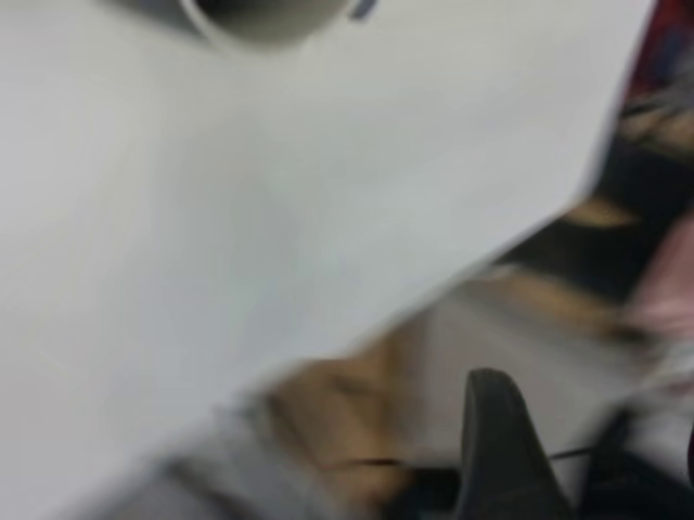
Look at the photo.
Ranking the point at (148,395) and the point at (37,129) by depth, the farther comes out as the point at (148,395).
When the point at (401,111) and the point at (137,167) are compared by camera distance, the farther is the point at (401,111).
Along the camera's viewing axis, the point at (148,234) is 0.341 metres out.
From where the picture was taken, the point at (452,217) is about 0.582 metres away.
The camera is separated from the point at (155,283) by 0.363 metres.
